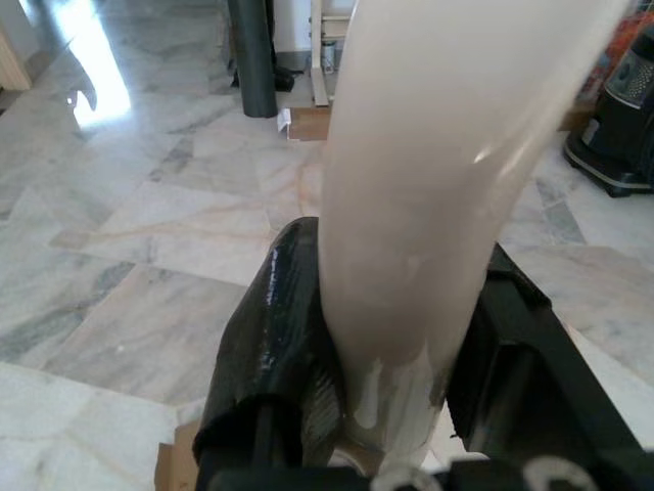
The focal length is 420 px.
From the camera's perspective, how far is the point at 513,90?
72 mm

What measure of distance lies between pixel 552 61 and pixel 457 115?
1.7cm

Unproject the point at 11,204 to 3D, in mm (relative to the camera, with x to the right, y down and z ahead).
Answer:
(-912, -100, 1191)

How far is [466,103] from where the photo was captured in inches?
3.02

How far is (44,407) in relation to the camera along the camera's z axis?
2.572 ft

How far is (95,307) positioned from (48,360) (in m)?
0.14

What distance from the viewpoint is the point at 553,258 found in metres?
1.09

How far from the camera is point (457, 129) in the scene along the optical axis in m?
0.08

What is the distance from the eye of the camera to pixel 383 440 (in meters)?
0.07

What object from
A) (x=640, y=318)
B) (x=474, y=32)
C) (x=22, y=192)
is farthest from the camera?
(x=22, y=192)

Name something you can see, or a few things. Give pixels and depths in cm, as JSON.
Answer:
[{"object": "dustpan handle", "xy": [429, 205], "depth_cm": 8.7}]

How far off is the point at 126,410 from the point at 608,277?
115.3 cm

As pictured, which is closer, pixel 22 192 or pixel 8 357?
pixel 8 357

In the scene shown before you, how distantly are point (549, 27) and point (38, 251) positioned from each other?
4.156ft

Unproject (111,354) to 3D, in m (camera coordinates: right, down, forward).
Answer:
(-0.451, 0.242, 0.861)

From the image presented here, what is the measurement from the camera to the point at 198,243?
108.4 centimetres

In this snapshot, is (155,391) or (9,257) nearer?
(155,391)

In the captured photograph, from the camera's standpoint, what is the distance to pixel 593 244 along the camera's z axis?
113.1 centimetres
